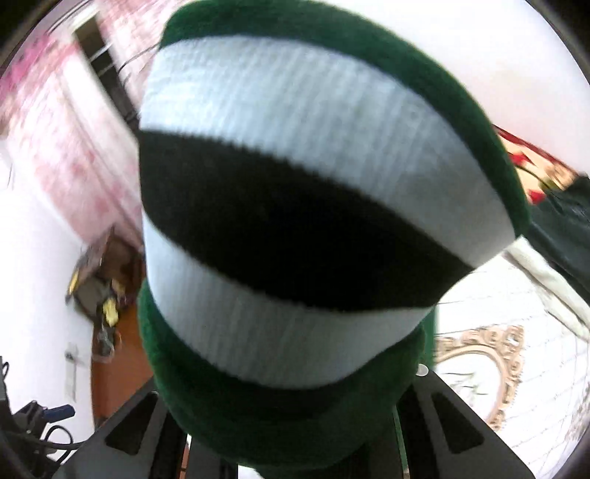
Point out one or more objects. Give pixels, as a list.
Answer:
- striped cuff [295,206]

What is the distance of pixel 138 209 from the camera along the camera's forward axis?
1.50 m

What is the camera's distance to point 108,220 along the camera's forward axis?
1.38m

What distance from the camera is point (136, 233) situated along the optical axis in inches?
61.72
